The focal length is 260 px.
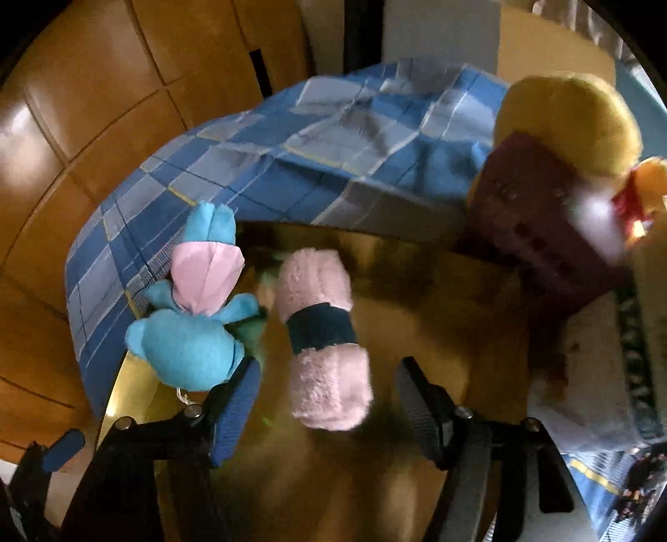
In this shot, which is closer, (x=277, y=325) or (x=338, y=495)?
(x=338, y=495)

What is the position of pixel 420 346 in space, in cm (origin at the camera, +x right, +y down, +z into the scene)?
(6.7, 4.0, 17.3)

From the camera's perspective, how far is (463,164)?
0.259 meters

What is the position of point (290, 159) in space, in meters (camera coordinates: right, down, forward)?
(-0.052, -0.183, 0.320)

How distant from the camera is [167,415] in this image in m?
0.177

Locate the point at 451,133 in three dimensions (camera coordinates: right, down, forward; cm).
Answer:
(18.3, -23.4, 29.5)

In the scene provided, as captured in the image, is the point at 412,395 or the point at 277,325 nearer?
the point at 412,395

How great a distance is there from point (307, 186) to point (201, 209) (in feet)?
0.463

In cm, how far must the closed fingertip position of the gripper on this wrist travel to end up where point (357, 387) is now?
2.2

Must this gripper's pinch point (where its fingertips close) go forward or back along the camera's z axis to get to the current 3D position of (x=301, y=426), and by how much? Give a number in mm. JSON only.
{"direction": "forward", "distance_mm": 31}

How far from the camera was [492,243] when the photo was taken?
0.141 metres

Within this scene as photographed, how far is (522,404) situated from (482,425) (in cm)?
7.2

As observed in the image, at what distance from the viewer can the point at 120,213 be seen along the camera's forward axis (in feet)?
1.294

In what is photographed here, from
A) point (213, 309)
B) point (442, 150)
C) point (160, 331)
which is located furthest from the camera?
point (442, 150)

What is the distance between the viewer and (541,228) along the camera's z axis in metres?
0.102

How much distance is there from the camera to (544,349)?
128mm

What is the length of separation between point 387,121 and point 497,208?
305 millimetres

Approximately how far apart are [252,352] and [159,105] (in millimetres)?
874

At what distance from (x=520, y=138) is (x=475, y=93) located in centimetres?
38.2

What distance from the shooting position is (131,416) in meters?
0.160

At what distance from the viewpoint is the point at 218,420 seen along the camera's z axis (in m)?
0.070

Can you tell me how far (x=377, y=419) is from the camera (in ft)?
0.509

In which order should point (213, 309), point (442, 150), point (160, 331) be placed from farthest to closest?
point (442, 150) → point (213, 309) → point (160, 331)

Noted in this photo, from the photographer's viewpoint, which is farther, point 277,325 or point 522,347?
point 277,325

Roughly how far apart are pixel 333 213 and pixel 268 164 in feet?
0.487

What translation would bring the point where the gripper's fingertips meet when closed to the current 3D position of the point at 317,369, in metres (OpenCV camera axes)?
(-0.007, 0.006, 0.006)

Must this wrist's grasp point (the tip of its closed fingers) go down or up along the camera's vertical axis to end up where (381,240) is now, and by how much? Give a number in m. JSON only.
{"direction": "up", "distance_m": 0.071}
